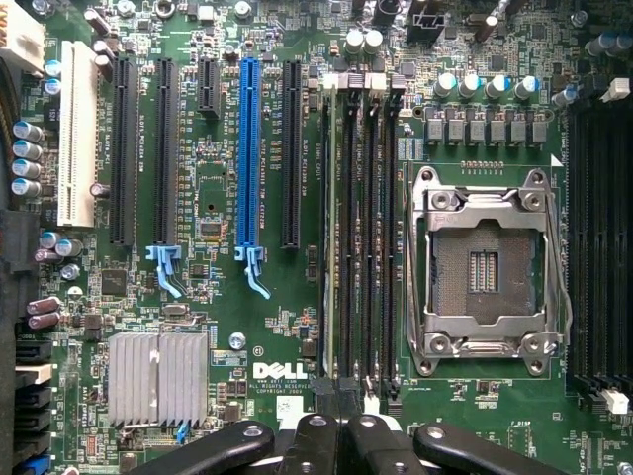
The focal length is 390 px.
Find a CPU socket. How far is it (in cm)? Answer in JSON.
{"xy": [480, 282], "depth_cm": 19.4}
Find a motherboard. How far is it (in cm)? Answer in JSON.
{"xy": [282, 205], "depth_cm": 19.1}
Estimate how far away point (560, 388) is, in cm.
19.5
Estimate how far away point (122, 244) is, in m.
0.183
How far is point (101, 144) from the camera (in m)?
0.194
